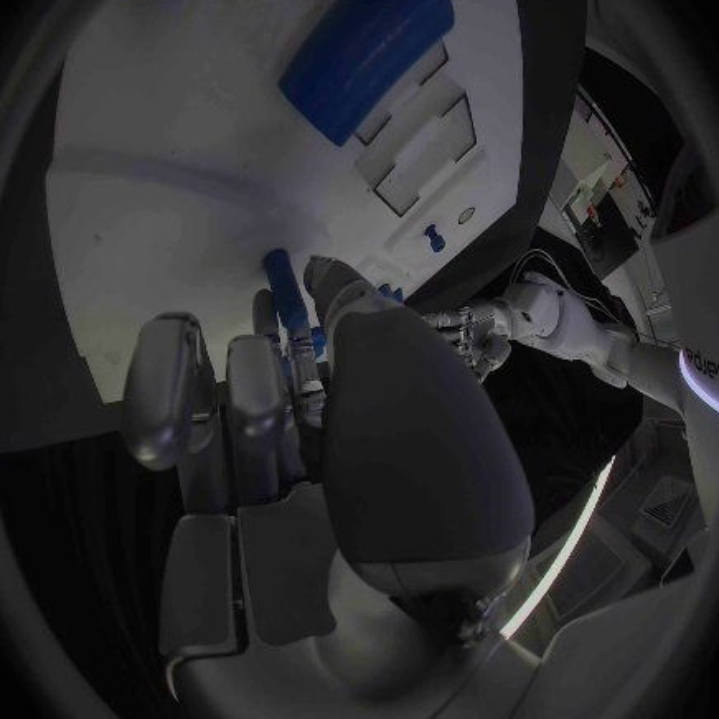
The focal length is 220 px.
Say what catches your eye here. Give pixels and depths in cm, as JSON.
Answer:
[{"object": "small blue peg", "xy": [282, 282], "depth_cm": 11.8}]

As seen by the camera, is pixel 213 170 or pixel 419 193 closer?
pixel 213 170

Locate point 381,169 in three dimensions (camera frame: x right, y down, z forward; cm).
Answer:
(1.3, -8.4, 10.4)

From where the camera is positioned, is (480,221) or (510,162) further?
(480,221)

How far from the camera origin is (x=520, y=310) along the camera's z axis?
314 mm

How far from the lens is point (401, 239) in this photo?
19.0cm

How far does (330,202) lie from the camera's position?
126 mm

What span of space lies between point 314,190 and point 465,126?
96 mm

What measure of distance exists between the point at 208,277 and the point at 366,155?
0.352 ft

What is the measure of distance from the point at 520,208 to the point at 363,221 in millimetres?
298

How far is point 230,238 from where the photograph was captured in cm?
9.5

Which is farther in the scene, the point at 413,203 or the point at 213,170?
the point at 413,203

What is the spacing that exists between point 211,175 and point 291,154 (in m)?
0.039

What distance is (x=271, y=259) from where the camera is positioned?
119 millimetres

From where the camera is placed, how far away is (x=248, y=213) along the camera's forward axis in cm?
9.0

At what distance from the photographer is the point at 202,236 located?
84 mm

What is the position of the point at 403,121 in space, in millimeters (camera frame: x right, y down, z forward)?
(23, -95, 84)

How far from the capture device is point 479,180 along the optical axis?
0.159m
